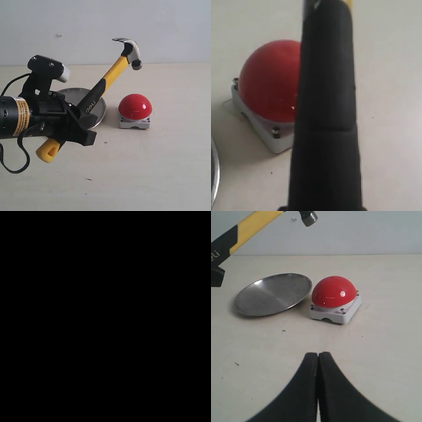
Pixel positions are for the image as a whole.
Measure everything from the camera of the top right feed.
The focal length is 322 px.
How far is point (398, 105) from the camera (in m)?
0.370
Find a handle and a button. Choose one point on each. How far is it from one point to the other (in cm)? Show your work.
Handle: pixel (325, 130), depth ≈ 8.6 cm
Button: pixel (270, 81), depth ≈ 27.9 cm
Difference across the image ≈ 6.7 cm
Depth difference = 27.9 − 8.6 = 19.3 cm
Total distance = √(difference across the image² + depth difference²) = √(6.7² + 19.3²) = 20.4 cm
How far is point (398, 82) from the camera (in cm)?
39.2
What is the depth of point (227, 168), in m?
0.295
